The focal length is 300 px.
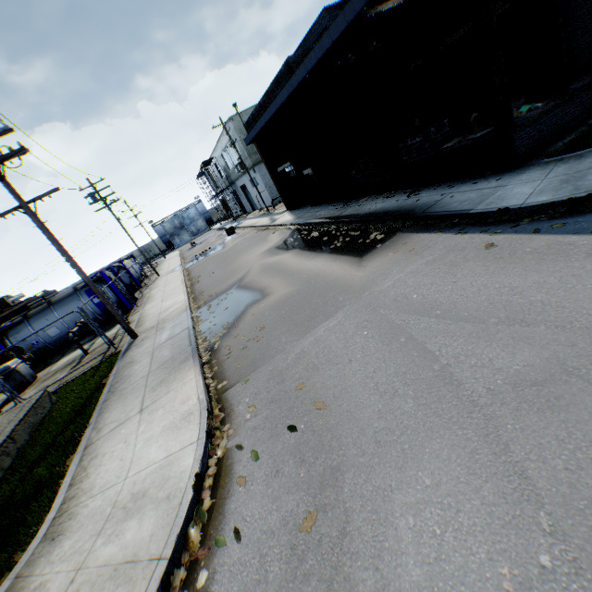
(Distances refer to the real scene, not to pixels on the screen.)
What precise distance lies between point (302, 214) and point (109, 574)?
18.7 m

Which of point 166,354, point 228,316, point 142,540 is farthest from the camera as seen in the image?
point 228,316

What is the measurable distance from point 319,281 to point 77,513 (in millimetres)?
6968

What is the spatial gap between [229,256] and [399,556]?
19.2 metres

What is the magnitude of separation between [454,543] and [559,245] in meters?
5.02

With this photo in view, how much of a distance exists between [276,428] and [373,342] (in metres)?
2.14

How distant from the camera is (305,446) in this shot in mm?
3965

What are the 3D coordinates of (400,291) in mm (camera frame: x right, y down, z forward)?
(2181, -86, 6148)

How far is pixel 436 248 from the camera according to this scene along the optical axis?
707 centimetres

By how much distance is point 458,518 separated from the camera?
257 centimetres

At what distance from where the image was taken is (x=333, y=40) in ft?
30.6

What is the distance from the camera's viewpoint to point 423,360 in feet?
14.0

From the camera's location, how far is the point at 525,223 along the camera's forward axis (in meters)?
6.12

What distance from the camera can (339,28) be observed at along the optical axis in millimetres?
8867

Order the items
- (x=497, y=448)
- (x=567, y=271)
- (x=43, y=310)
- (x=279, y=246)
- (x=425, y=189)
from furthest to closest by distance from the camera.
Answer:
(x=43, y=310)
(x=279, y=246)
(x=425, y=189)
(x=567, y=271)
(x=497, y=448)

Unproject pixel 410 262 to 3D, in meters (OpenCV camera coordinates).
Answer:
(2.73, -0.81, 7.08)

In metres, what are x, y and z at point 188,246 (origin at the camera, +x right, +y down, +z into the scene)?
(-17.95, -8.24, 49.31)

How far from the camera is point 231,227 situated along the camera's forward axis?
31828mm

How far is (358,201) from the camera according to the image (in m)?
15.0

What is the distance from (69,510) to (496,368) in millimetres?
6764

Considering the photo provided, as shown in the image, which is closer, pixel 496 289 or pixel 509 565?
pixel 509 565

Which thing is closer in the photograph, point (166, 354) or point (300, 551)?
point (300, 551)

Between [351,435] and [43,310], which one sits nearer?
[351,435]
